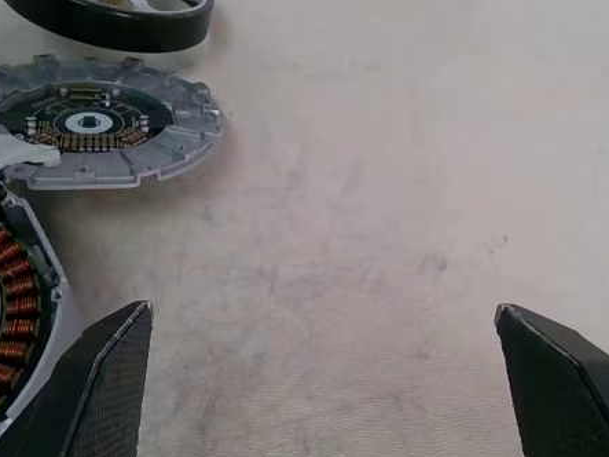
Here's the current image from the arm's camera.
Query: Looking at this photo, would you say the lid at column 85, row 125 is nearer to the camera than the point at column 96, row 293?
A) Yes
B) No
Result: B
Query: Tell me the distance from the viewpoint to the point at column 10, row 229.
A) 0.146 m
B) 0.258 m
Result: A
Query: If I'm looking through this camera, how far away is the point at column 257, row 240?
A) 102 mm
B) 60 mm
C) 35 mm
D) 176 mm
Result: D
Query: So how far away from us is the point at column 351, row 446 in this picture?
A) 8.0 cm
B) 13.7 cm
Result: B
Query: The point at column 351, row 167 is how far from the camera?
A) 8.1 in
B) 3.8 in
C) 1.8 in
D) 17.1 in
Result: A
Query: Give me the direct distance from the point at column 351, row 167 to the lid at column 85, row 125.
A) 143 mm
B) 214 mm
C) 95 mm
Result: C
